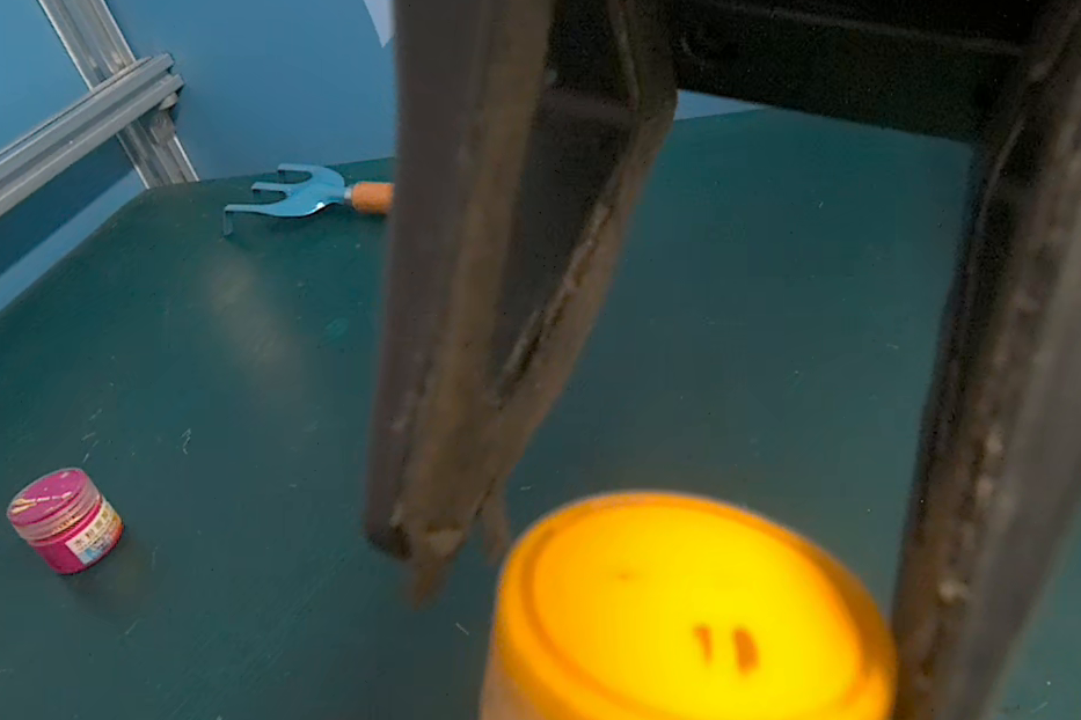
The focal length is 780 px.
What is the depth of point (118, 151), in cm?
65.5
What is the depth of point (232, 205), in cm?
59.7
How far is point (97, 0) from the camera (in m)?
0.632
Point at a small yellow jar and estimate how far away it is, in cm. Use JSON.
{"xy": [686, 692], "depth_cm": 5.9}
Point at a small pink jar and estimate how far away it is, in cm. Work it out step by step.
Pixel: (68, 524)
Edge pixels: (34, 481), (96, 559)
Span in the image = sqrt((96 - 34)**2 + (559 - 481)**2) = 100 px
Physical span ~ 4.3 cm
Depth = focal length * physical span / span in the image = 780 * 4.3 / 100 = 33.5 cm
